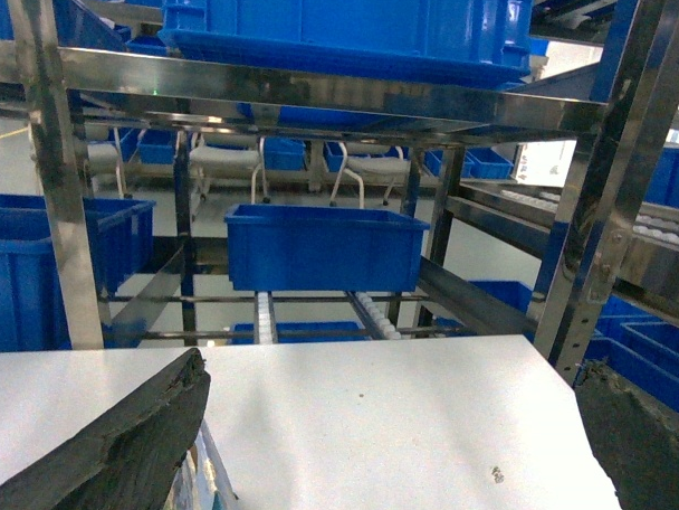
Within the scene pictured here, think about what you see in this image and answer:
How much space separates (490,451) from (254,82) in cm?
46.3

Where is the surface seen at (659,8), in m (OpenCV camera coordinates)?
(0.376, -0.290, 0.519)

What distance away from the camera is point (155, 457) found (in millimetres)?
78

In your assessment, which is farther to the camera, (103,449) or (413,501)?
(413,501)

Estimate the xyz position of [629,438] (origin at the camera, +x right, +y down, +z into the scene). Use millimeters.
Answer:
(54, 34, 81)

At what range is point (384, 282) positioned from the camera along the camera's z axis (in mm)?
1088

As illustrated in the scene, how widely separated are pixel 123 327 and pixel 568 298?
0.70 meters

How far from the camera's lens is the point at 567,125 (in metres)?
0.56

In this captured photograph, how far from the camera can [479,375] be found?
591 millimetres

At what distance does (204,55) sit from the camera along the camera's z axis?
0.49 meters

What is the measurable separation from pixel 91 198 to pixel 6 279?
0.639 feet

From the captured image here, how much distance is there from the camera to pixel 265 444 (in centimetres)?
45.7

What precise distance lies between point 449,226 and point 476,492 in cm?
99.2

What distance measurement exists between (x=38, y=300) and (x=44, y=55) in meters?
0.33

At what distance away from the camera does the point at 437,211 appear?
52.74 inches

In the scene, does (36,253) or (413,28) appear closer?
(413,28)

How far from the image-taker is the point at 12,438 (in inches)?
17.59

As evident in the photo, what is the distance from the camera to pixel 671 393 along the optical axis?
1046 millimetres

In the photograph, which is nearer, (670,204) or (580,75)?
(580,75)

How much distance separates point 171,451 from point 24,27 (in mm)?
505

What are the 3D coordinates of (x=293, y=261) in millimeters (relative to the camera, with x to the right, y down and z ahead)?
(-106, 15, 1038)

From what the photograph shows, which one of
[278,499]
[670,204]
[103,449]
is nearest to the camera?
[103,449]

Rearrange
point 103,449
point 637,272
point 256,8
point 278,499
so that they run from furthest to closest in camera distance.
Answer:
point 637,272 > point 256,8 > point 278,499 > point 103,449
